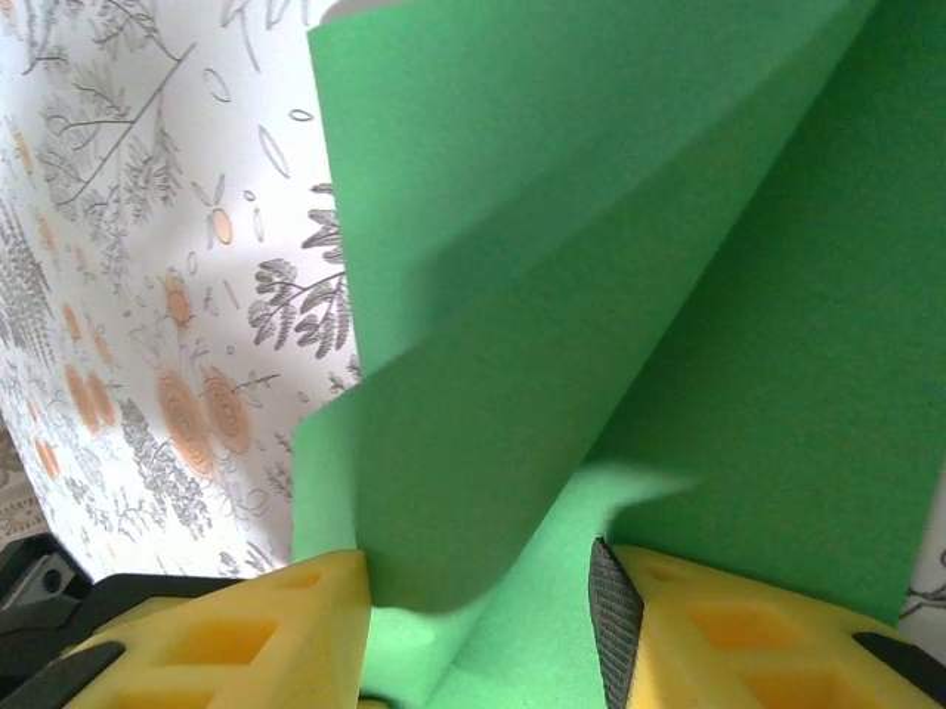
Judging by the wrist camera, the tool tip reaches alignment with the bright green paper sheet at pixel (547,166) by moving up.
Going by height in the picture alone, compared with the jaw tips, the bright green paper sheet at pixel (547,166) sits higher.
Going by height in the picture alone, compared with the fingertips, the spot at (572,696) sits lower.
